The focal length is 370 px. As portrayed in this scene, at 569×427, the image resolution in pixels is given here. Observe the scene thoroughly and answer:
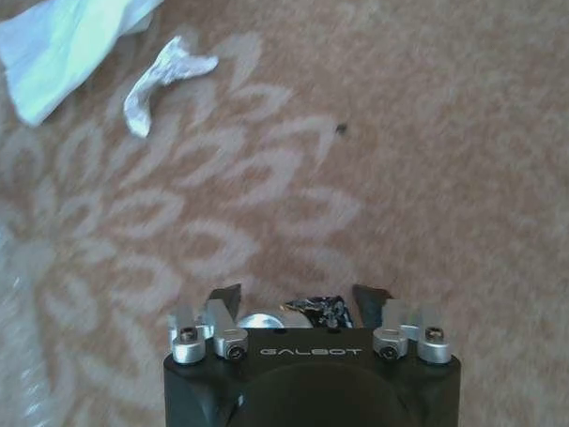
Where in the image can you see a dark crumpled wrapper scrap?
(318, 308)

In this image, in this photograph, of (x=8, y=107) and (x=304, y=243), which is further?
(x=8, y=107)

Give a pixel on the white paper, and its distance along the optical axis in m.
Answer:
(69, 32), 0.270 m

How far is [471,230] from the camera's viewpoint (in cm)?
22.7

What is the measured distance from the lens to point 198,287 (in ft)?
0.763

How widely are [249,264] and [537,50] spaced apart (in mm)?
250

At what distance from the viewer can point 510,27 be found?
264 millimetres

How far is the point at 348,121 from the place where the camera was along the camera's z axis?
25.5cm

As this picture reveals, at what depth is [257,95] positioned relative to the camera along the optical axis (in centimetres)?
26.8

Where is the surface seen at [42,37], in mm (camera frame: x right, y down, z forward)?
(-194, -142, 290)

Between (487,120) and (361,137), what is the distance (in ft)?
0.277

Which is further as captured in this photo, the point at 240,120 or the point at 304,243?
the point at 240,120

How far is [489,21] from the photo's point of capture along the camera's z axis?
26.7 centimetres

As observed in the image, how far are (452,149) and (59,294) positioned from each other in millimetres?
277

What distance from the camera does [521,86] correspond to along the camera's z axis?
0.823 feet

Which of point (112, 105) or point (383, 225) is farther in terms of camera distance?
point (112, 105)

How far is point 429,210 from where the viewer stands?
0.764ft

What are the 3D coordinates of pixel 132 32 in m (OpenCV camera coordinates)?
(-0.121, -0.144, 0.288)

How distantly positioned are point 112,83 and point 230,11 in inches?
4.33
